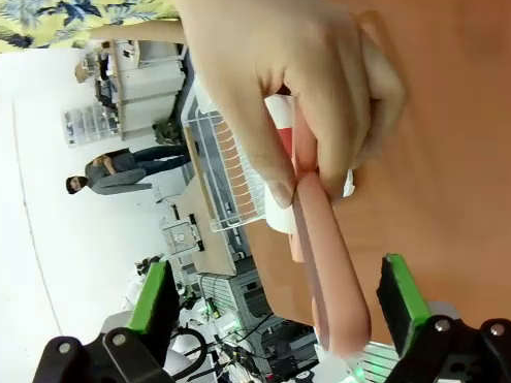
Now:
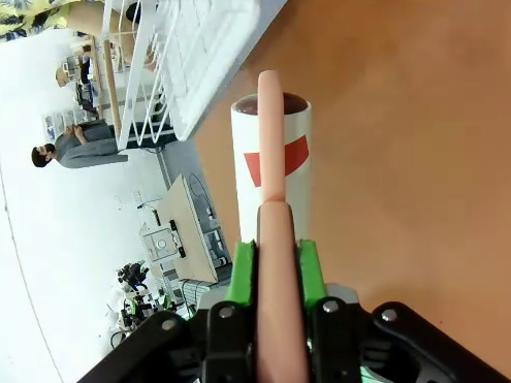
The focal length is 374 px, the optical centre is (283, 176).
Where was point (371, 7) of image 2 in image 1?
[388, 3]
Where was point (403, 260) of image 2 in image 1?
[419, 248]
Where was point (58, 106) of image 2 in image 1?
[77, 103]
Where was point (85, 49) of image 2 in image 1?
[104, 45]
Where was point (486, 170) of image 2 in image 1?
[499, 159]
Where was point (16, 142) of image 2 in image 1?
[35, 140]
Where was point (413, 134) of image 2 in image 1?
[429, 125]
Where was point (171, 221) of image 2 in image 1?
[191, 215]
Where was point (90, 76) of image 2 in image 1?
[109, 73]
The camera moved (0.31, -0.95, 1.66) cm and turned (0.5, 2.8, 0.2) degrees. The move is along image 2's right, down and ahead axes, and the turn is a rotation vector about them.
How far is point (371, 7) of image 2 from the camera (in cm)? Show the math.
Match in image 1: (388, 3)
Lens distortion: too large to triangulate
Depth ~ 41.3 cm
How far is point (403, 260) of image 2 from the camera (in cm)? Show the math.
Match in image 1: (419, 248)
Lens distortion: too large to triangulate
Depth ~ 47.5 cm
